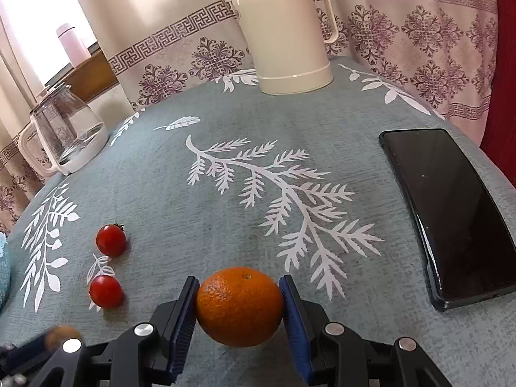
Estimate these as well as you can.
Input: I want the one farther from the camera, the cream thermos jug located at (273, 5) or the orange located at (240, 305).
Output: the cream thermos jug
